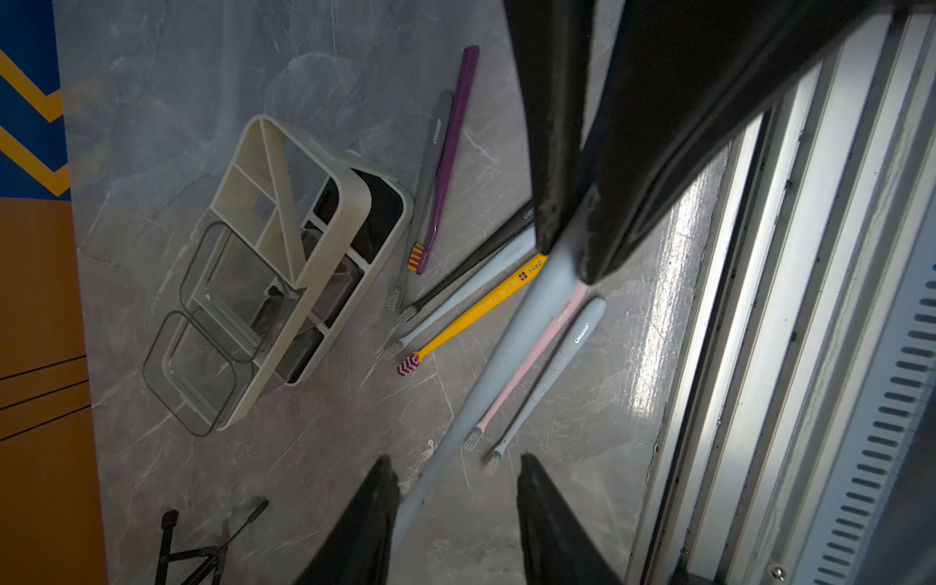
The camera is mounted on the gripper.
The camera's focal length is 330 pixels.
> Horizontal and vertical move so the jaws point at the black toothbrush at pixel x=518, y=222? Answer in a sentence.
The lateral and vertical move bringing the gripper in line with the black toothbrush at pixel x=518, y=222 is 5.0 cm right and 1.0 cm up.
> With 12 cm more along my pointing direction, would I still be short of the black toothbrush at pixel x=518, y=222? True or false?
True.
